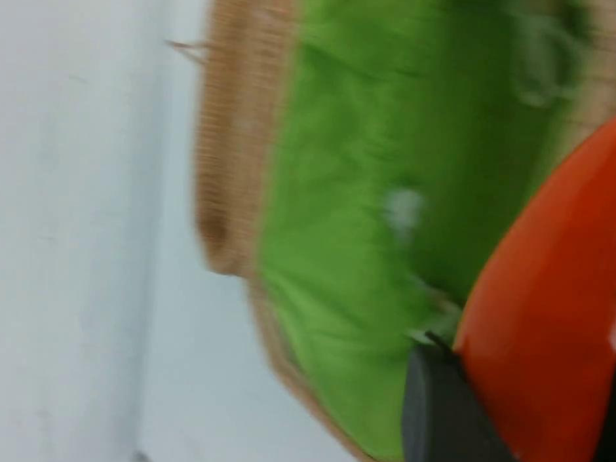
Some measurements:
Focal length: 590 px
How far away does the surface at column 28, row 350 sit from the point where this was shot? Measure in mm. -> 575 millimetres
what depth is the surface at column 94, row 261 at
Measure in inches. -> 23.1 inches
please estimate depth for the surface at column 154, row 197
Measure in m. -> 0.608 metres
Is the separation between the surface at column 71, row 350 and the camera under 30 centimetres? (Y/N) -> N
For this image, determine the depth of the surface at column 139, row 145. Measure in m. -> 0.572 metres
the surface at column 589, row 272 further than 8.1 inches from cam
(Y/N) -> N
